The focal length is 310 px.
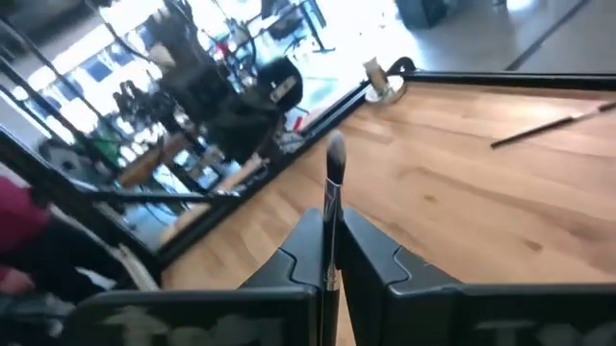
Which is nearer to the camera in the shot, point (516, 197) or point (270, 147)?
point (516, 197)

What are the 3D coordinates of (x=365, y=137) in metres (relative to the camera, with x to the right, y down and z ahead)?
(0.126, -0.070, 0.672)

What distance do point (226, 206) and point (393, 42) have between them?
329.4 centimetres

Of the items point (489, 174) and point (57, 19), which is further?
point (57, 19)

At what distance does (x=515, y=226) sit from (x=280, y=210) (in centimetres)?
39.9

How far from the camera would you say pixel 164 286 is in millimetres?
638

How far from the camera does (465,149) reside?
49.5 centimetres

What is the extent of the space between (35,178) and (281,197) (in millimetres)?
435

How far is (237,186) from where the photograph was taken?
29.46 inches

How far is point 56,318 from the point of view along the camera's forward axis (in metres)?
0.633

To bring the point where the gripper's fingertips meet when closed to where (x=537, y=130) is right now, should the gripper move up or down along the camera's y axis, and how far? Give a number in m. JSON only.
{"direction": "up", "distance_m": 0.077}

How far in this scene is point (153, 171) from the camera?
1.570m

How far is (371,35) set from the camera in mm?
4004

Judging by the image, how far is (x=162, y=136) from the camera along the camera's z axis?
64.94 inches

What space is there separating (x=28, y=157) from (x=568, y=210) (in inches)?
30.77

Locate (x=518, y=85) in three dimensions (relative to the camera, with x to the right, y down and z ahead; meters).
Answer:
(0.368, -0.149, 0.539)

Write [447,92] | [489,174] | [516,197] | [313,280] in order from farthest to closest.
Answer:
[447,92] → [489,174] → [516,197] → [313,280]

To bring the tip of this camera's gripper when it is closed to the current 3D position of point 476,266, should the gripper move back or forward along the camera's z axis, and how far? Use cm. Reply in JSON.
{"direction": "forward", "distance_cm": 24.0}

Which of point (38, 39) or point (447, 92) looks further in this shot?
point (38, 39)

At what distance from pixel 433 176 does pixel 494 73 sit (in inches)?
10.19

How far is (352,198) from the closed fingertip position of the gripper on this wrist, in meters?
0.443

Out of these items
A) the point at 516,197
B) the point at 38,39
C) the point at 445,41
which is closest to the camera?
the point at 516,197

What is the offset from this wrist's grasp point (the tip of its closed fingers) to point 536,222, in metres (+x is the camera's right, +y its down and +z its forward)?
(0.251, 0.040, 0.243)

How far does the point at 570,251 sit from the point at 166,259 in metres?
0.688

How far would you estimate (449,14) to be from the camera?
320.5cm

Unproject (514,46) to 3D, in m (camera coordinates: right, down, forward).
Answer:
(1.463, -0.873, 2.183)

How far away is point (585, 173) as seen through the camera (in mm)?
366
